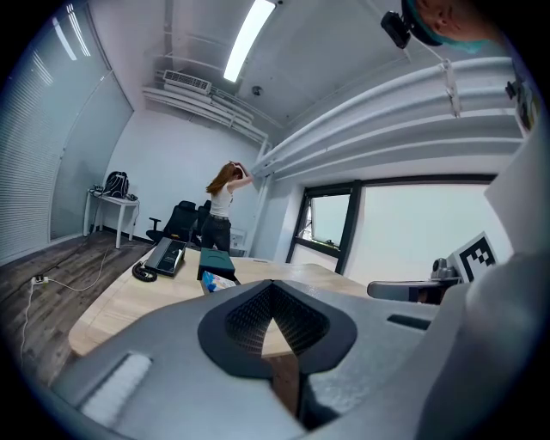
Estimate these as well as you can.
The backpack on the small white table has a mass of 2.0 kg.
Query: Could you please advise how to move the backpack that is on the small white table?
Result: Please lift it gently by its top handle or straps, keeping it upright so that nothing spills out.
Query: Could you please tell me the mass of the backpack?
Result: The backpack has a mass of 2.0 kg.
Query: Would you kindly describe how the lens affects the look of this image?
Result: The image has a strong wide-angle, fisheye look, with curved lines and dark corners.
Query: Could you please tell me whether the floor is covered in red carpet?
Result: No, the floor has a dark wood-look surface.
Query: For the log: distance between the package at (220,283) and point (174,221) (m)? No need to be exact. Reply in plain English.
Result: It comes to 2.1 m.
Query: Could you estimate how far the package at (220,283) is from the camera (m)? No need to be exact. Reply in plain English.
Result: About 0.4 m.
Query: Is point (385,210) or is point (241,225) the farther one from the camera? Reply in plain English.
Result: Point (241,225) is the farther one.
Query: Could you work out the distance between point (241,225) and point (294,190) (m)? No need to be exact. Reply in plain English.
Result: The distance is about 1.4 m.
